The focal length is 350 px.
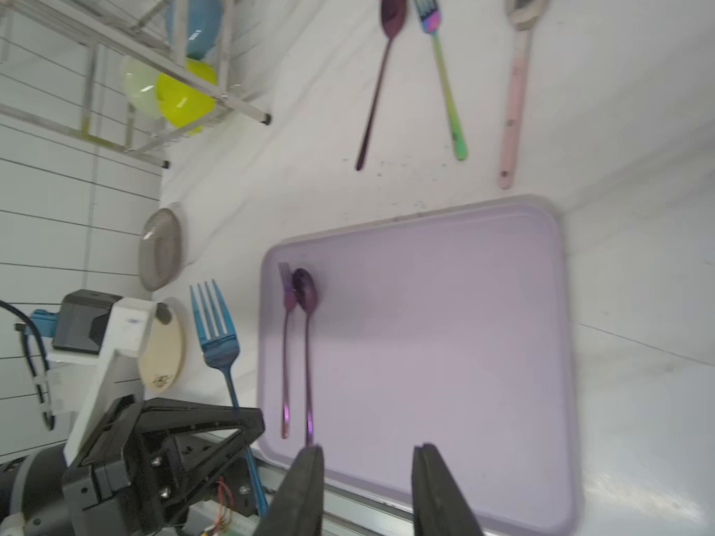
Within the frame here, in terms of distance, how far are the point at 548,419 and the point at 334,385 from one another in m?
0.233

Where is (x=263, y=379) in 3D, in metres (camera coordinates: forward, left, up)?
(0.499, 0.131, -0.146)

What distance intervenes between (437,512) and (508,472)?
288mm

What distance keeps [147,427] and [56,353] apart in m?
0.068

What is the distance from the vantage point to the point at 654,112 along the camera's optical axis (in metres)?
0.270

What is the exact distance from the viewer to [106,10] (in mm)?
713

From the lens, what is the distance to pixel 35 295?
645mm

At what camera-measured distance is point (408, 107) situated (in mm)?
410

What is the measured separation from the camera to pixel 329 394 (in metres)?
0.427

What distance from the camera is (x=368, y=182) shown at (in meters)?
0.432

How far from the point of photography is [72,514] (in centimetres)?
19.3

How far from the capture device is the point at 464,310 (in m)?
0.342

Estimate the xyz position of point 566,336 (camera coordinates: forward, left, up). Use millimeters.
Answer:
(288, -176, -53)

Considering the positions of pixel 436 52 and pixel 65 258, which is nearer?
pixel 436 52

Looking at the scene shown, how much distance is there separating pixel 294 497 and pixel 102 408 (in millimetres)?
196

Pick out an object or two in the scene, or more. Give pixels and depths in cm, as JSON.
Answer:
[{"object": "pink-handled spoon", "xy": [516, 85], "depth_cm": 33.5}, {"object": "rainbow fork", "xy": [444, 80], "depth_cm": 38.5}, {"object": "purple fork", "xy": [288, 291], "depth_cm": 48.5}, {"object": "dark spoon", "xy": [380, 85], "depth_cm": 43.9}]

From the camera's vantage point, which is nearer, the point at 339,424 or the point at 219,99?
the point at 339,424

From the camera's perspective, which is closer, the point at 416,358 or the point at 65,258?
the point at 416,358
